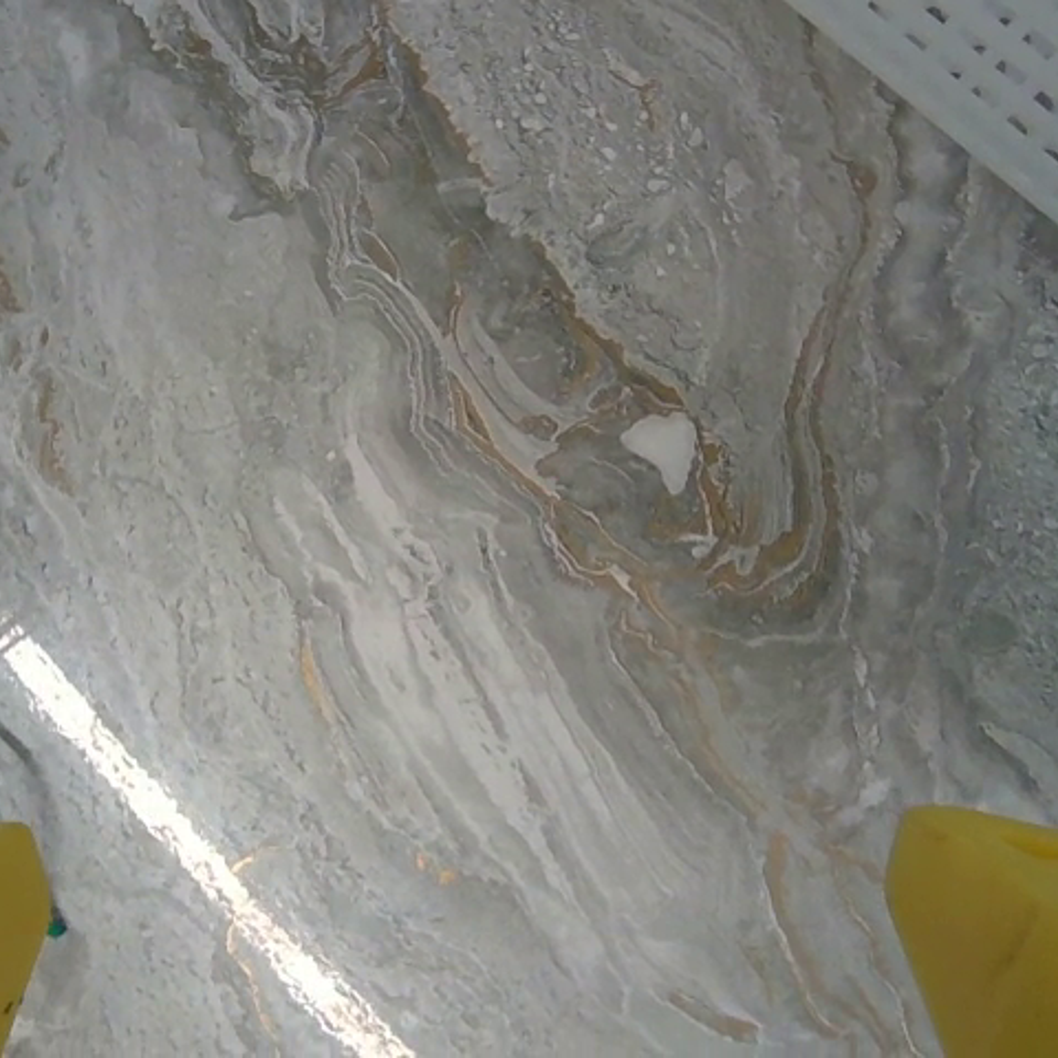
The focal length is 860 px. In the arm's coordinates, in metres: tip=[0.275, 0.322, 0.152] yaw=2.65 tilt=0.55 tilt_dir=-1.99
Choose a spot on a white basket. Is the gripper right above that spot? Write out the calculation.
White basket: pixel (1043, 87)
Spot straight below the gripper: (487, 719)
Offset right in the image ≈ 0.121 m
Offset up in the image ≈ 0.136 m
Image right, in the arm's axes = (cos(yaw), sin(yaw)) = (cos(2.65), sin(2.65)) = (-0.882, 0.472)
Image up, in the arm's axes = (-sin(yaw), cos(yaw)) = (-0.472, -0.882)
Move = offset right × image right + offset up × image up = 0.121 × (-0.882, 0.472) + 0.136 × (-0.472, -0.882) = (-0.171, -0.063) m
New position = tip + move = (0.275, 0.322) + (-0.171, -0.063) = (0.104, 0.259) m
Distance to move = √((-0.171)² + (-0.063)²) = 0.182 m
Lined up (within 0.02 m)? 0.182 ≥ 0.02, so no
